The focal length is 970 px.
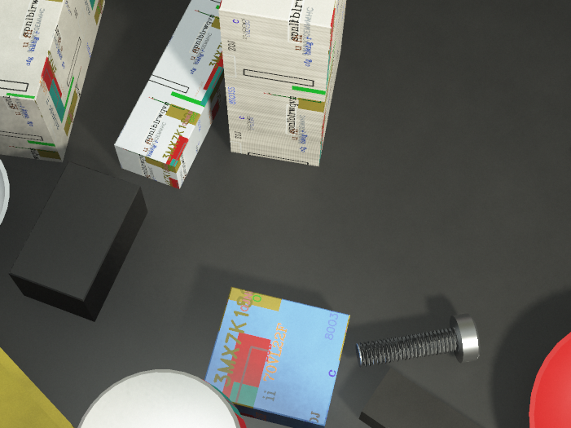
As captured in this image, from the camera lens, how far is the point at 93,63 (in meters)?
0.716

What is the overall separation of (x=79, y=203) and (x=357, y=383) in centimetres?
21.2

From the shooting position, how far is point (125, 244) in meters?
0.642

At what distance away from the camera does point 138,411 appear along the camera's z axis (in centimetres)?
46.5

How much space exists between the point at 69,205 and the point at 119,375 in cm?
11.4

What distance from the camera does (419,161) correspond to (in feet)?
2.249

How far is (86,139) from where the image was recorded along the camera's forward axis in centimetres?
69.0

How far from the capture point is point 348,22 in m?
0.734

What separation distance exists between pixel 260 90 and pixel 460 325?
0.193 m

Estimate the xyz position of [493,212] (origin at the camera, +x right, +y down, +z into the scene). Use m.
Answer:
(0.144, -0.001, 0.670)

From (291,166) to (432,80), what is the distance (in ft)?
0.417

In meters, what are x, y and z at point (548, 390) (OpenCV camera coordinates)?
(0.164, 0.110, 0.600)

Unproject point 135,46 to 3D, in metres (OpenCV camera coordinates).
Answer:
(-0.112, -0.125, 0.722)

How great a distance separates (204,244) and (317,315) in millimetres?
100

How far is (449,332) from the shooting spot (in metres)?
0.612

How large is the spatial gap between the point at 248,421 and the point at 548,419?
186 mm

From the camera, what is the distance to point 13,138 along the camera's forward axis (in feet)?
2.155

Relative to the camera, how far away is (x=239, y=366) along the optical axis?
0.594 m
